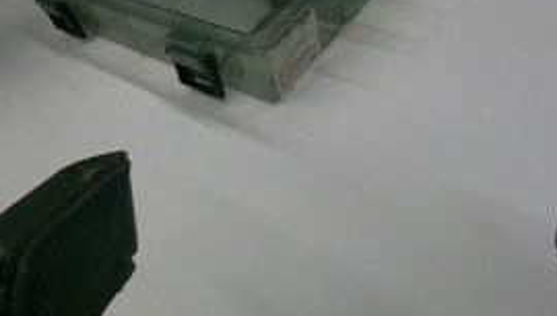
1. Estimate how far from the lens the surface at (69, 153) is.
Approximately 0.219 m.
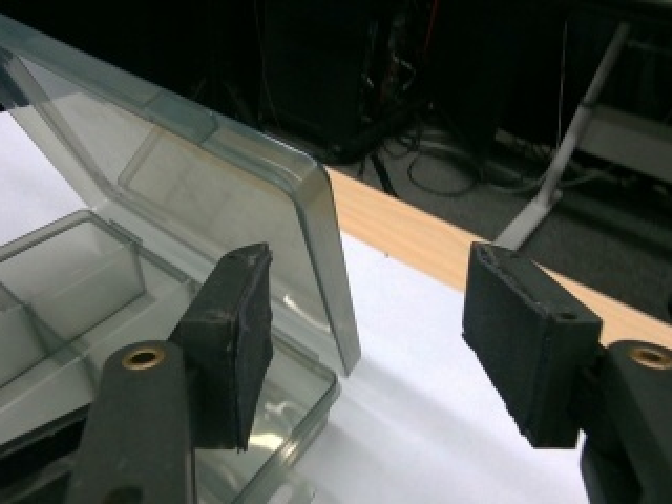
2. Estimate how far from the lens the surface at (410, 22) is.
Approximately 1.692 m.
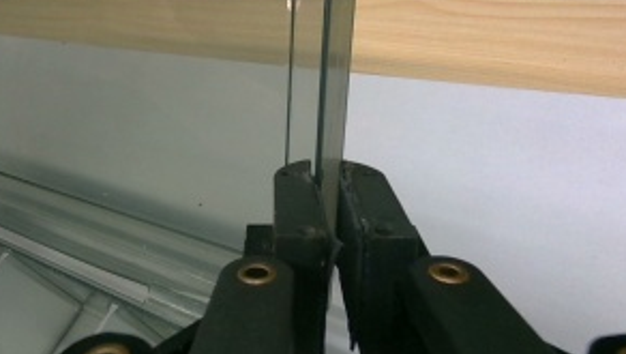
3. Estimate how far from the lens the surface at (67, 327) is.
Approximately 0.165 m.
